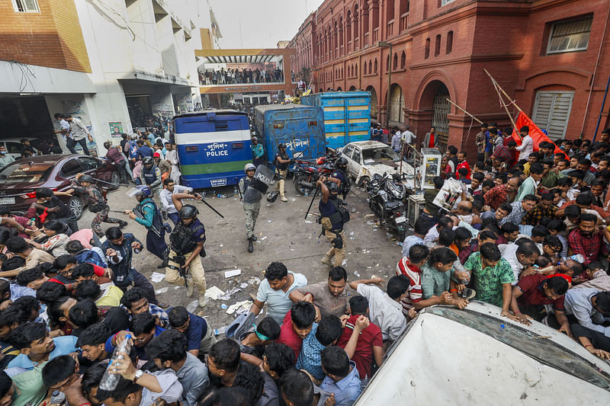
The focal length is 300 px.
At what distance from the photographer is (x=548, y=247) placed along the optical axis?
3.38 metres

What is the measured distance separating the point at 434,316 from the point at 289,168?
346 inches

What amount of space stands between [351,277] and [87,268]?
3.85 m

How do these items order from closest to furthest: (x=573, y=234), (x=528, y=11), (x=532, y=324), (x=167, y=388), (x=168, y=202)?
(x=167, y=388), (x=532, y=324), (x=573, y=234), (x=168, y=202), (x=528, y=11)

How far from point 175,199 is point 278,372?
11.8 feet

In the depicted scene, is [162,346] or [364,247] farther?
[364,247]

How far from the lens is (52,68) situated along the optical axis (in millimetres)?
10219

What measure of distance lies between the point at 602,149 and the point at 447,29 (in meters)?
6.77

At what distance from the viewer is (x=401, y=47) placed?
14445mm

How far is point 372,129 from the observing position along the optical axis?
15.5 meters

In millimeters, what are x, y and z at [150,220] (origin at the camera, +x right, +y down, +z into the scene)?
(-2470, 281, 4734)

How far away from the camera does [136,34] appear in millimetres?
16422

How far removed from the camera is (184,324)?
2.51m

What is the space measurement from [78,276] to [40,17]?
12.5 m

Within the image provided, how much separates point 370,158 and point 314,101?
217 inches

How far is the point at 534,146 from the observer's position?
24.1 feet

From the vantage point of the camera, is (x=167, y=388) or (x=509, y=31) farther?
(x=509, y=31)

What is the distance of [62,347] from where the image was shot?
2406 mm

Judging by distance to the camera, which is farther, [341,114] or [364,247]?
[341,114]

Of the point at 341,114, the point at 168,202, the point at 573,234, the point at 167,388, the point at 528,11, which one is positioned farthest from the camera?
the point at 341,114

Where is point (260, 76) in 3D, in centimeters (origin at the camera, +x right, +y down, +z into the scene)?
(-485, -1377, 3219)

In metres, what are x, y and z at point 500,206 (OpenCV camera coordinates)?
(2.81, 0.05, 4.25)

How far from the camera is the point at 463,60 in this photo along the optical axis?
955 centimetres
